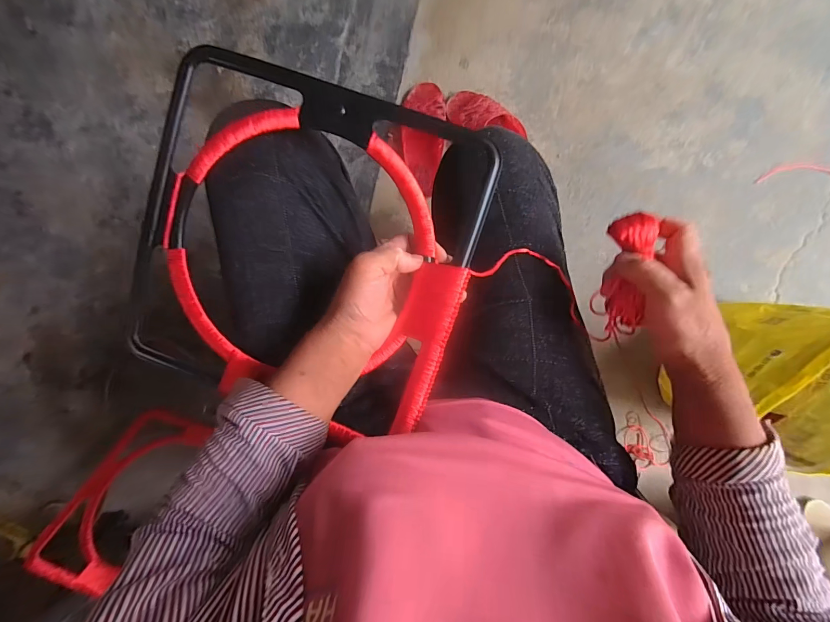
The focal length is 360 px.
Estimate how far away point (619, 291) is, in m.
0.33
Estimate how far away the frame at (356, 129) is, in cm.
35.6
